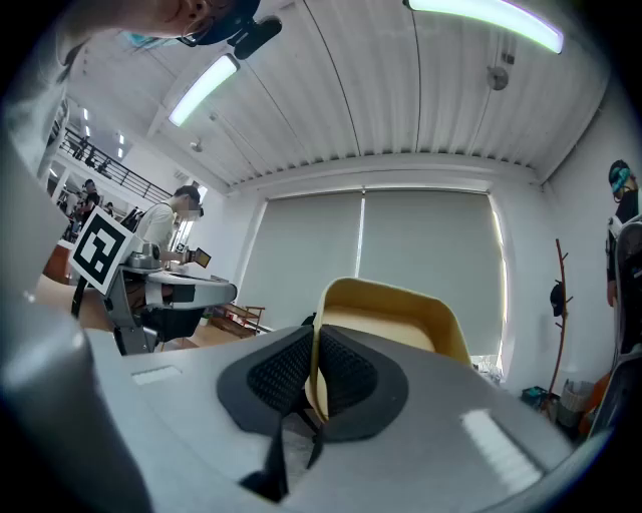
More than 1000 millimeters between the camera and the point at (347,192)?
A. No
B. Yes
B
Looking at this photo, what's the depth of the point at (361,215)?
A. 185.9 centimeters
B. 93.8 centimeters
A
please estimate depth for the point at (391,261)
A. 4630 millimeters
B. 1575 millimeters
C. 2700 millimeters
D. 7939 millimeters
B
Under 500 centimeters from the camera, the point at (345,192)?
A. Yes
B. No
A
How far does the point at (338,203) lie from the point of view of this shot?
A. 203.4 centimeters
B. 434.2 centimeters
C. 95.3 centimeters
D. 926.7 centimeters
A
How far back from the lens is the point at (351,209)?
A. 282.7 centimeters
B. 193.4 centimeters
B
